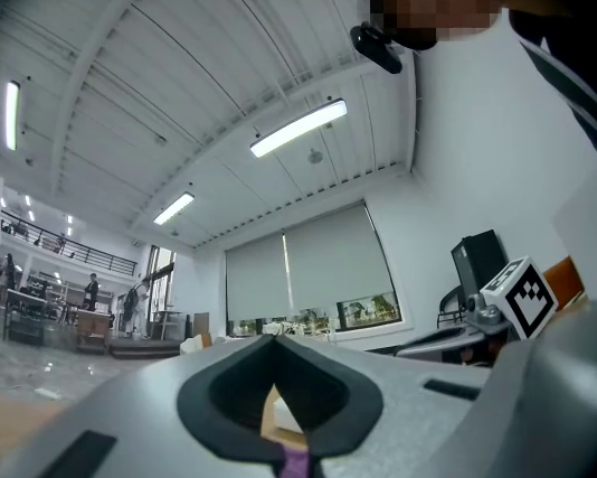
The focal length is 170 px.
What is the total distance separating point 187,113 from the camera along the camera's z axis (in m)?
1.53

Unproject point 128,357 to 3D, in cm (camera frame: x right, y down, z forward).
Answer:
(-284.8, 200.7, 157.3)

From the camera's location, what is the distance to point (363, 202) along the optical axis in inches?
128.05

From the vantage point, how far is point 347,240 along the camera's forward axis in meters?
3.11

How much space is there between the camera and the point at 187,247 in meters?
4.16

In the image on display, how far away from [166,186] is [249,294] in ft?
8.91

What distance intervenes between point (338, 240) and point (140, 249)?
21.405 ft

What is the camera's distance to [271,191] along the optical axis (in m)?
3.10

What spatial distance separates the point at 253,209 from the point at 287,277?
5.168ft

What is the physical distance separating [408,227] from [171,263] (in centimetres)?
645.3

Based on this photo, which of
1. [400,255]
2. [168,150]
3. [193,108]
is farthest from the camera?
[400,255]

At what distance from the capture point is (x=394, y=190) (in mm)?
2971

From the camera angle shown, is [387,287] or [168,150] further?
[387,287]

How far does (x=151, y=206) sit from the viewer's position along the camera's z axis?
247.6cm

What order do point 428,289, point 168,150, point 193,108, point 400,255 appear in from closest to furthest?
point 193,108 → point 168,150 → point 428,289 → point 400,255

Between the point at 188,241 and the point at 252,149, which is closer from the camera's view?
the point at 252,149

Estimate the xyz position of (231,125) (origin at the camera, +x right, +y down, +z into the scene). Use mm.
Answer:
(-797, -1469, 1855)

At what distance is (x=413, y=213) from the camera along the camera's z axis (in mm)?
2699

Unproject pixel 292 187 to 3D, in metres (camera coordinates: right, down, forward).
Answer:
(-0.101, -0.957, 3.094)

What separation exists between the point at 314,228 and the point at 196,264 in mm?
3422

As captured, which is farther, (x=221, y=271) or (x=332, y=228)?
(x=221, y=271)

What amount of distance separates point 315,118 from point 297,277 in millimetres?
2568

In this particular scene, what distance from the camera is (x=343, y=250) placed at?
3.06 meters
